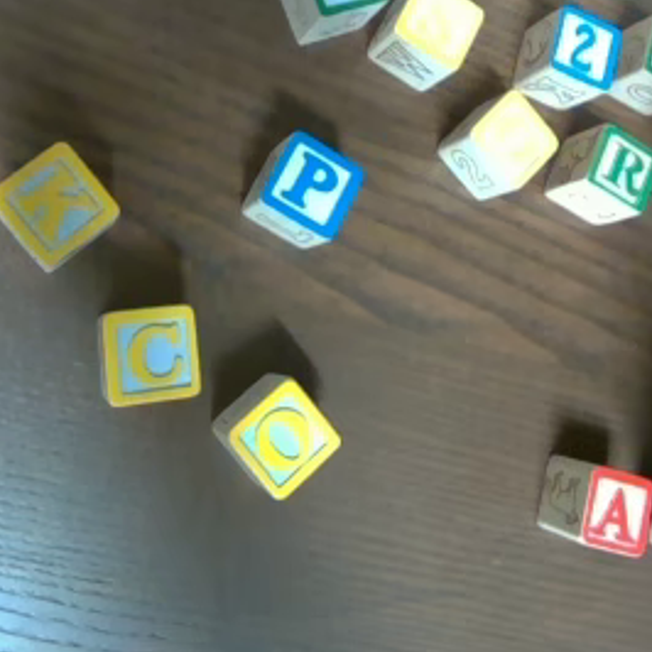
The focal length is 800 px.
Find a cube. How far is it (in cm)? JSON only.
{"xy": [55, 207], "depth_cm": 25.4}
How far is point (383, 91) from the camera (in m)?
0.33
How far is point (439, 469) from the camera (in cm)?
31.5
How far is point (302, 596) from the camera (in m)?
0.29
